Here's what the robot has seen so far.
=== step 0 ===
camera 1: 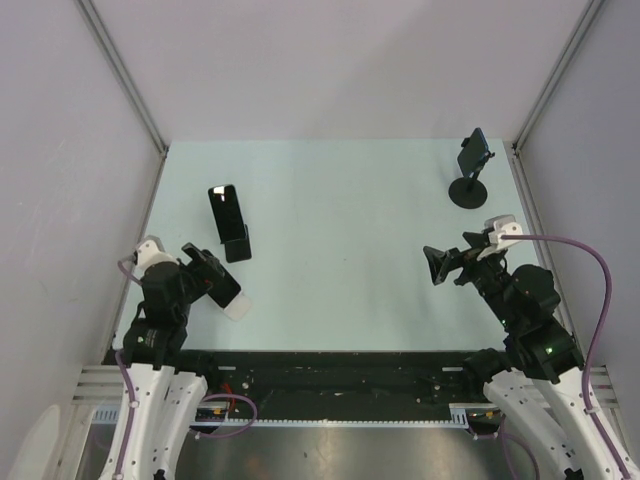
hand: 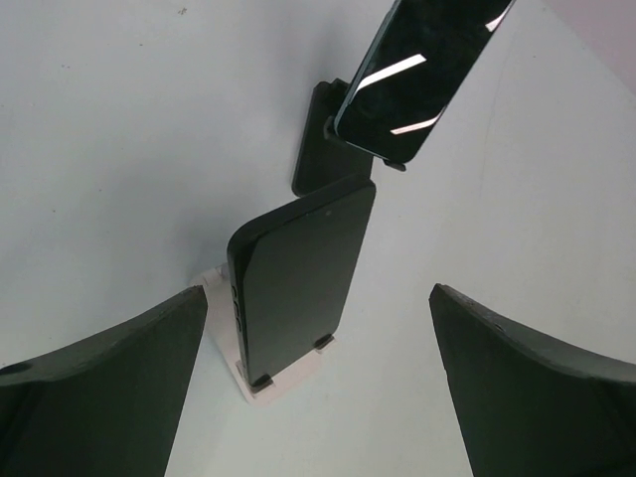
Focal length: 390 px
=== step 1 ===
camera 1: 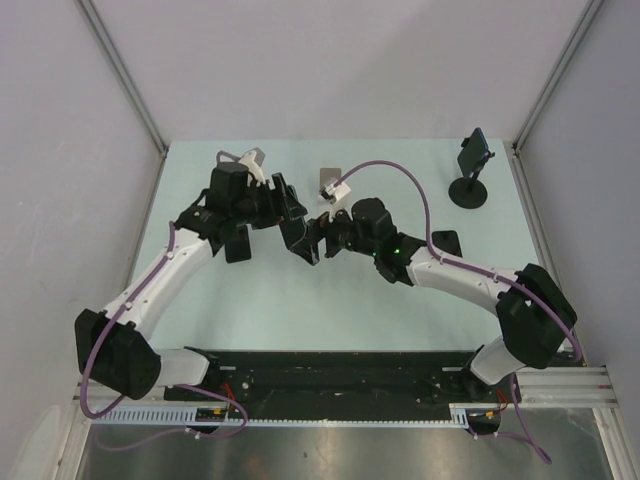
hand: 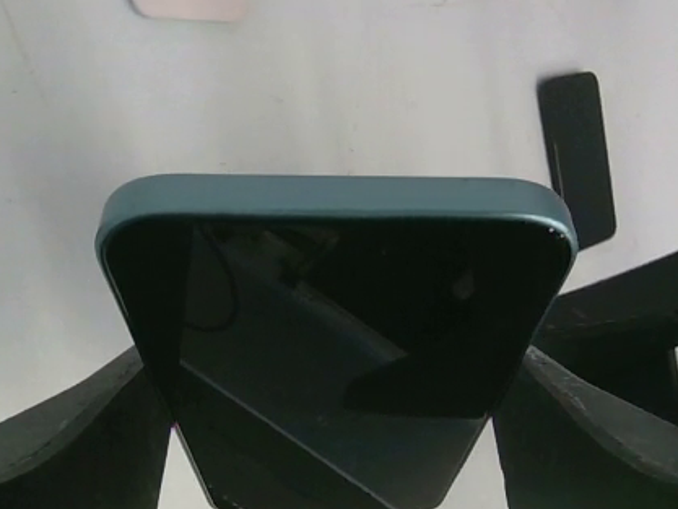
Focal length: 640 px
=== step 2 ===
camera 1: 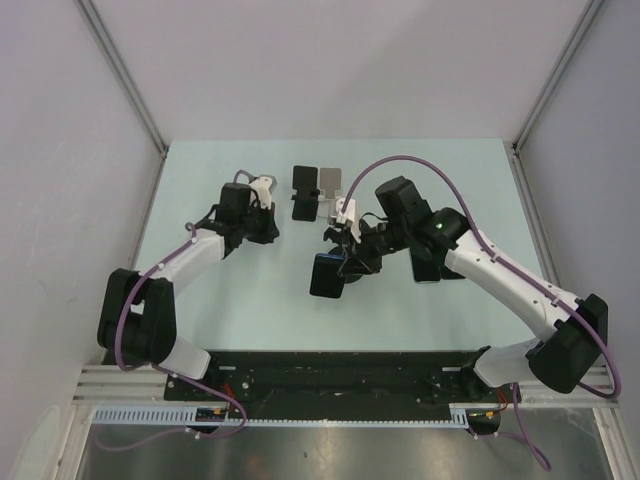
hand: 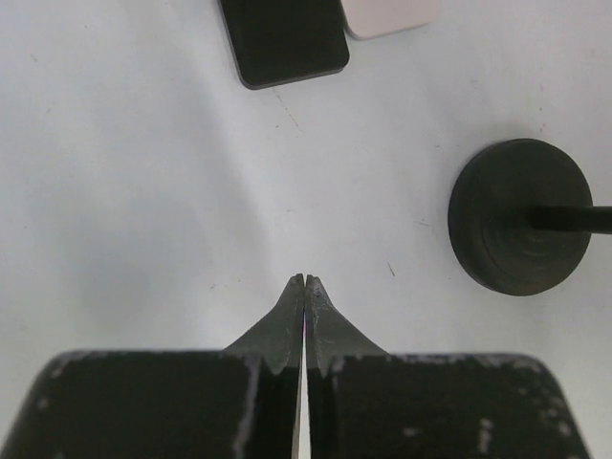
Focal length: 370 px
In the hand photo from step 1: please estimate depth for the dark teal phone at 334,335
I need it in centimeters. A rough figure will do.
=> Approx. 11 cm
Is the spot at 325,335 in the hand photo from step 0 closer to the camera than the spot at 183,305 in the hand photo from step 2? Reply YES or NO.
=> NO
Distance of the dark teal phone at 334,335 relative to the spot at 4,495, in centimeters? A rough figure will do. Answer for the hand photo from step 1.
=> Approx. 5 cm
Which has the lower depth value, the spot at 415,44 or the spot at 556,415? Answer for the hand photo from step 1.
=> The spot at 556,415
